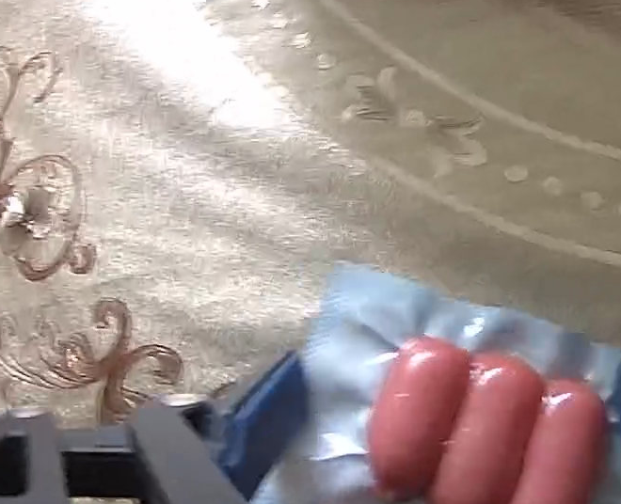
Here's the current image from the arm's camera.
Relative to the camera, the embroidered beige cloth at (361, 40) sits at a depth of 19.1 centimeters.
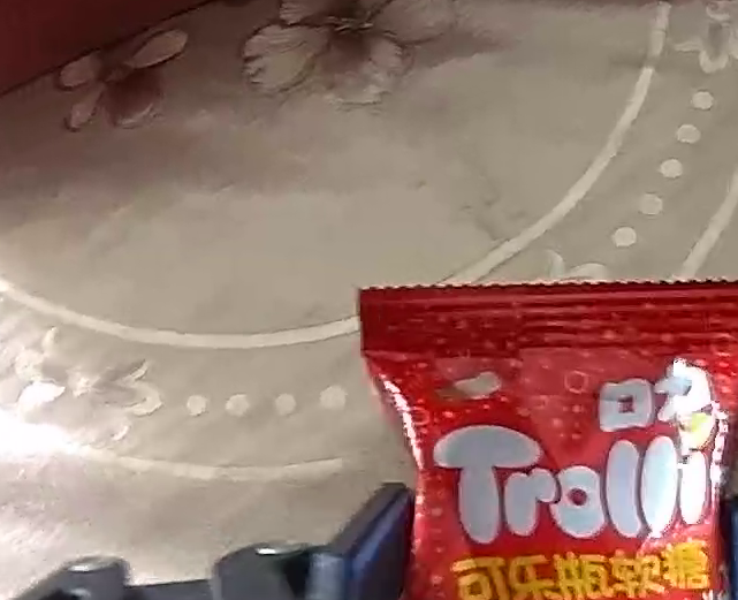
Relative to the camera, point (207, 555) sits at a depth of 16.9 centimeters.
